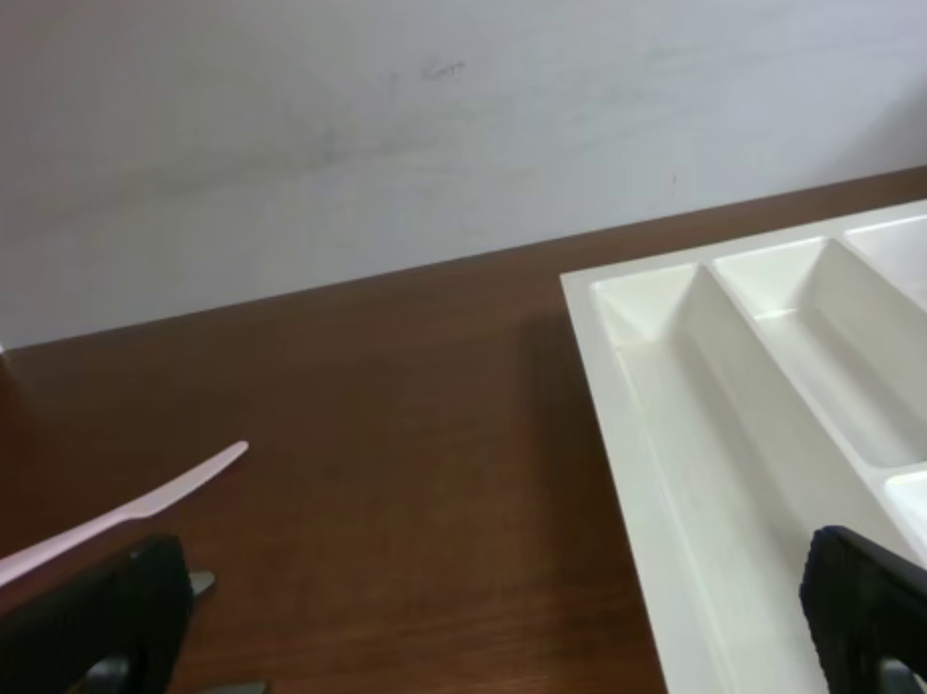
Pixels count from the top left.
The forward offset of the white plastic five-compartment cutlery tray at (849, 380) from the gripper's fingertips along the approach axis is 24.5cm.
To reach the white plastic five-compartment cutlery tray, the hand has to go right.
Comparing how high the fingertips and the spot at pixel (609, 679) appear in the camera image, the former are higher.
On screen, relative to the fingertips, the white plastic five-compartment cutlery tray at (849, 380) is higher.
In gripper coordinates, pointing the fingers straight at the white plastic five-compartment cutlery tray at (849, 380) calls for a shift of 19.5cm to the right and 11.1cm down.
